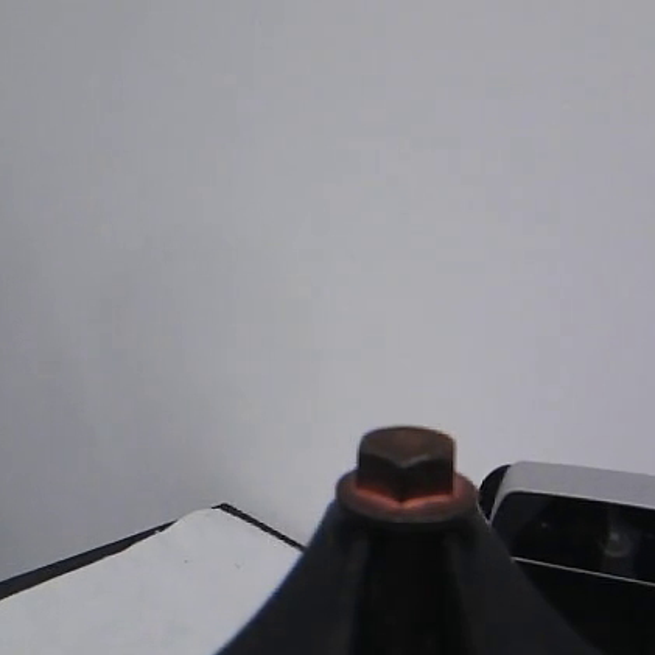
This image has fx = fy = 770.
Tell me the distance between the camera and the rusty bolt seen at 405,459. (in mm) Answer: 105 millimeters
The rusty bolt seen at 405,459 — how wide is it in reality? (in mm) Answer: 14 millimeters
